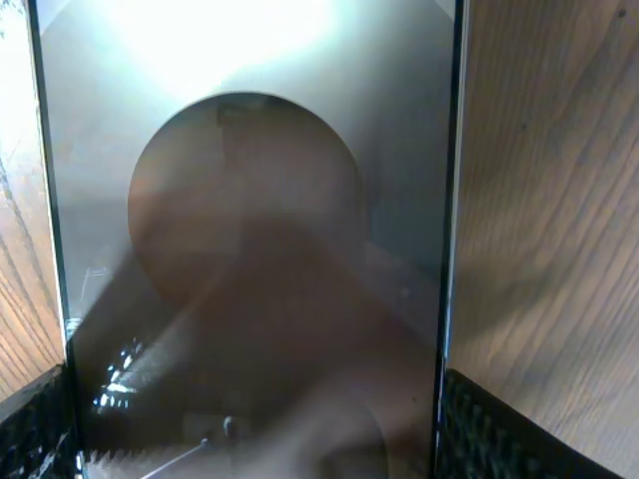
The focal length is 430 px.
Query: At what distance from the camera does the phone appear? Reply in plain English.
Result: Around 82 millimeters.
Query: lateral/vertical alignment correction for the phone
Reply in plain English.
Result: Needs 2 millimeters to the left and 57 millimeters up to point at the phone.
